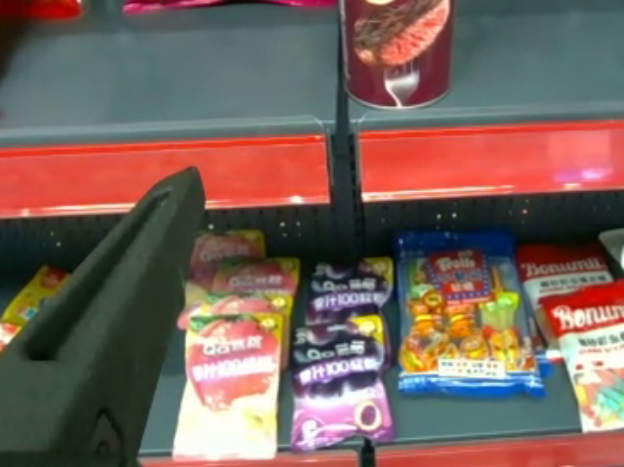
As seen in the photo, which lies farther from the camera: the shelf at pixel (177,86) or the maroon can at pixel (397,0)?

Between the shelf at pixel (177,86) and the maroon can at pixel (397,0), the object deeper in the scene is the shelf.

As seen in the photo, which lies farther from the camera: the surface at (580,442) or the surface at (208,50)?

Between the surface at (580,442) and the surface at (208,50), the object deeper in the scene is the surface at (580,442).

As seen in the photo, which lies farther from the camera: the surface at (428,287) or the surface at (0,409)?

Between the surface at (428,287) and the surface at (0,409), the object deeper in the scene is the surface at (428,287).

